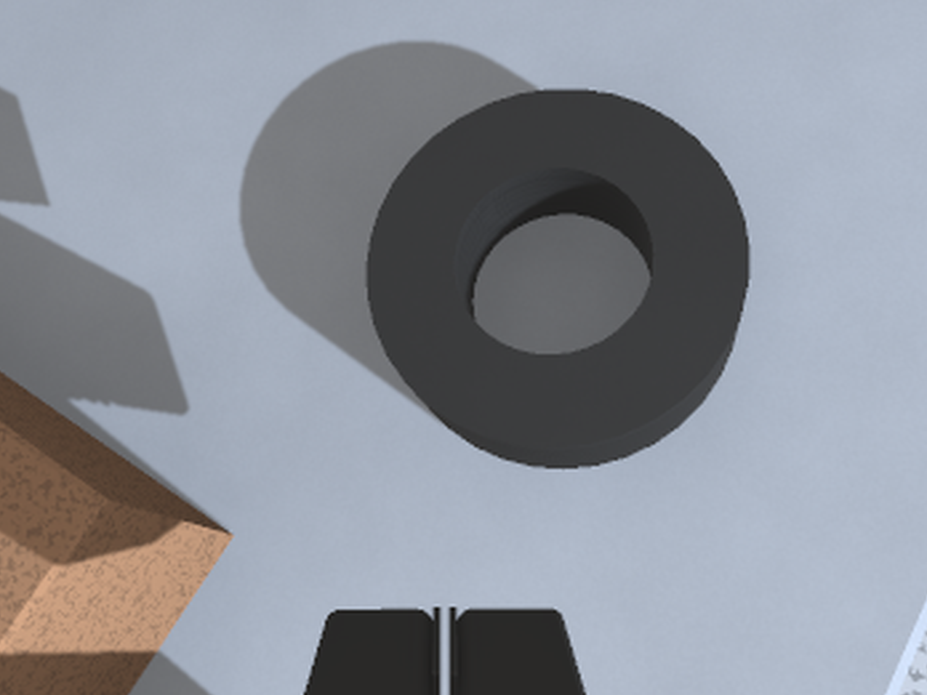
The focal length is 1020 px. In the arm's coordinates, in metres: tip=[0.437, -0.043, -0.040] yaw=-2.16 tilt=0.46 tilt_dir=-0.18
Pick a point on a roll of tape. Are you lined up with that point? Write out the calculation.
Roll of tape: pixel (518, 187)
Spot straight below the gripper: (501, 670)
Offset right in the image: about 0.006 m
Offset up in the image: about 0.079 m
Image right, in the arm's axes = (cos(yaw), sin(yaw)) = (cos(-2.16), sin(-2.16)) = (-0.556, -0.831)
Image up, in the arm's axes = (-sin(yaw), cos(yaw)) = (0.831, -0.556)
Move = offset right * image right + offset up * image up = 0.006 * (-0.556, -0.831) + 0.079 * (0.831, -0.556) = (0.062, -0.049) m
Goal = tip + move = (0.437, -0.043) + (0.062, -0.049) = (0.499, -0.092) m
Length of the move = sqrt(0.062^2 + (-0.049)^2) = 0.079 m
Lined up (within 0.02 m)? 0.079 >= 0.02, so no
